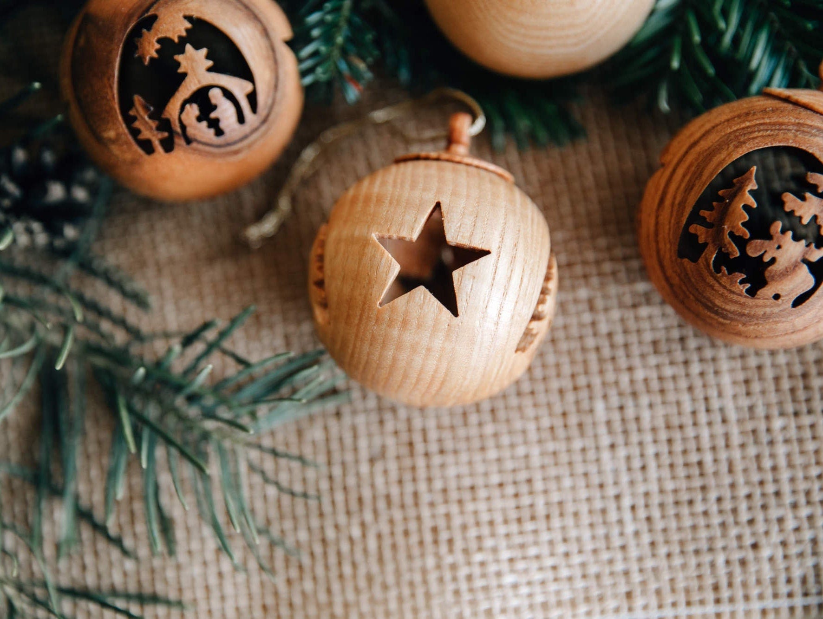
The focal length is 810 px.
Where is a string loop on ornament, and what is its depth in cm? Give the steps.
Position in the image: (342, 132)
Edge pixels: (242, 235), (461, 90)
Span in pixels = √((461 − 242)² + (235 − 90)²) = 263 px
Actual span ≈ 7.2 cm
Depth = focal length × actual span ÷ span in pixels = 810 × 7.2 ÷ 263 = 22.2 cm
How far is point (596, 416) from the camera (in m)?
0.21
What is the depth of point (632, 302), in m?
0.21
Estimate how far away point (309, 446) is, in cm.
21.8
